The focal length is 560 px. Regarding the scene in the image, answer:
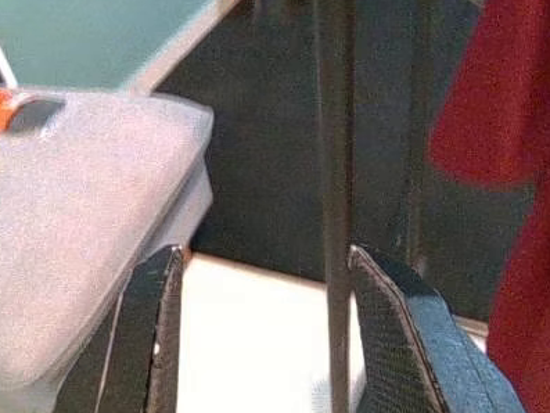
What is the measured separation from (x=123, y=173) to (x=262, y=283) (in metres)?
0.388

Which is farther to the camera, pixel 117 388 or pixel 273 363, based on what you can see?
pixel 273 363

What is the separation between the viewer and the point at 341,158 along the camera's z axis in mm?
317

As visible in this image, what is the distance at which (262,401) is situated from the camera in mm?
902

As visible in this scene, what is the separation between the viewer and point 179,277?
0.338 ft

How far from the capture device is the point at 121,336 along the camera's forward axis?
0.260ft

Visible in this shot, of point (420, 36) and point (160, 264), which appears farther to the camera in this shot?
point (420, 36)

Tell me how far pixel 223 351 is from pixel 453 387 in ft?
3.074

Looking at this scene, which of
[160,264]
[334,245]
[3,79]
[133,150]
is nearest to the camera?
[160,264]

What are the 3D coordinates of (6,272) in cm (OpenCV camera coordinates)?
(-34.2, 8.4, 68.1)

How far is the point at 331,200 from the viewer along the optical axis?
0.338m

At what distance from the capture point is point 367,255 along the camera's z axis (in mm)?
104

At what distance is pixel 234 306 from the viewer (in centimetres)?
104.0

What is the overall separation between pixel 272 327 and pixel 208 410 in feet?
0.600

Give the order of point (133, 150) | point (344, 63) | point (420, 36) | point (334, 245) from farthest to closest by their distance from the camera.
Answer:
point (133, 150) → point (420, 36) → point (334, 245) → point (344, 63)

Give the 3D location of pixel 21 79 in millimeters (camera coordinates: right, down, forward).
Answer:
(-544, -272, 1138)

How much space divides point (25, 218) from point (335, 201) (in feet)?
1.836

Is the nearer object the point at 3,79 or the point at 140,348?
the point at 140,348

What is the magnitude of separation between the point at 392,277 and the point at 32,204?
76.2cm

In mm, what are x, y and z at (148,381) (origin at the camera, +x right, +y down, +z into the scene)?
(-17, 23, 72)

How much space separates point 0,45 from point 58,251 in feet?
1.976

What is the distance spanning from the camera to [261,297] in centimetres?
105.1

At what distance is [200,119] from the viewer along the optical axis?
0.898 metres
